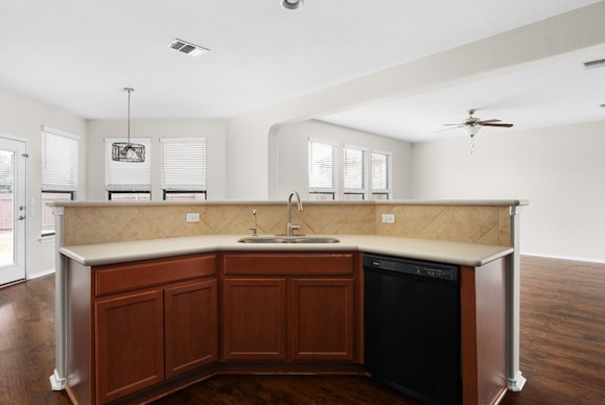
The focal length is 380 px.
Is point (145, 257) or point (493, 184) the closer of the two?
point (145, 257)

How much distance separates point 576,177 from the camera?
722 centimetres

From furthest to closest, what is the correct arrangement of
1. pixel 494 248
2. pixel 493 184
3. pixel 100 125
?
pixel 493 184 → pixel 100 125 → pixel 494 248

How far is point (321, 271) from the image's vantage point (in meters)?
2.38

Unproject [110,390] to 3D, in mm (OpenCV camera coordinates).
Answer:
(-1001, 982, 1918)

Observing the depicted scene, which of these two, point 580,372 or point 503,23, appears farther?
point 503,23

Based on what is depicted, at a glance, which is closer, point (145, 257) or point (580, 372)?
point (145, 257)

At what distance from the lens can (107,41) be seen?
3435 mm

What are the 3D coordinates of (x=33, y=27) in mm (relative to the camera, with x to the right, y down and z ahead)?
(-2277, -1483, 3145)

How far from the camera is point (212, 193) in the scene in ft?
22.0

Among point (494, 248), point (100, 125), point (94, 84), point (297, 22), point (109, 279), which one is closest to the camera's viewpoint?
point (109, 279)

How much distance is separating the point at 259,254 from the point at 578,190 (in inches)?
287

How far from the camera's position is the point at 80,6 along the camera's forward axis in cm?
284

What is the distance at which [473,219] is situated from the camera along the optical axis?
2.50 metres

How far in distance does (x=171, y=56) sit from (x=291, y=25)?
1402 mm

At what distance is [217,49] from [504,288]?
10.5 ft

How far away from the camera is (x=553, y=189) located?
749cm

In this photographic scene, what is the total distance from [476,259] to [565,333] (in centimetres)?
210

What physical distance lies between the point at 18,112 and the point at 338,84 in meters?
4.35

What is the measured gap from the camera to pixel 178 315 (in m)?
2.19

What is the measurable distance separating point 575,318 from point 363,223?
235 cm

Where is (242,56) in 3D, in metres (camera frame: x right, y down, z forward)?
(-0.61, -1.50, 3.87)

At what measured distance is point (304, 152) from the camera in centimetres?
689
